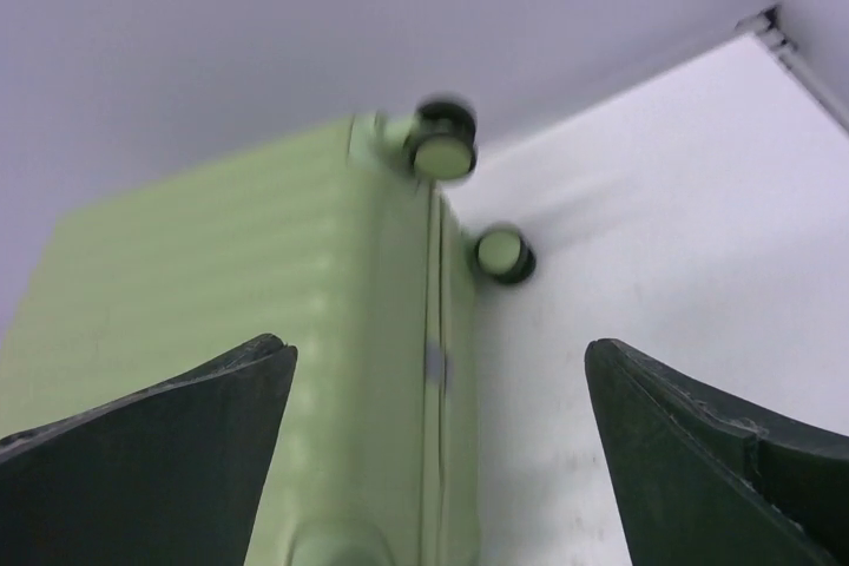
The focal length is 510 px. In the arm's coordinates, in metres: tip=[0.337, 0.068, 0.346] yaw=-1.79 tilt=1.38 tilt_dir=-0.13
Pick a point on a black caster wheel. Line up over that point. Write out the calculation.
Black caster wheel: pixel (505, 256)
Where the gripper would land: (612, 480)
Offset right in the picture ≈ -0.068 m
Offset up in the picture ≈ 0.209 m
Picture right, in the arm's axes = (cos(yaw), sin(yaw)) = (cos(-1.79), sin(-1.79)) = (-0.217, -0.976)
Picture up, in the arm's axes = (-sin(yaw), cos(yaw)) = (0.976, -0.217)
Move = offset right × picture right + offset up × picture up = -0.068 × (-0.217, -0.976) + 0.209 × (0.976, -0.217) = (0.219, 0.021) m
Goal = tip + move = (0.337, 0.068) + (0.219, 0.021) = (0.556, 0.089) m
Distance to move = √(0.219² + 0.021²) = 0.220 m
Lined up before the move (within 0.02 m)? 0.220 ≥ 0.02, so no
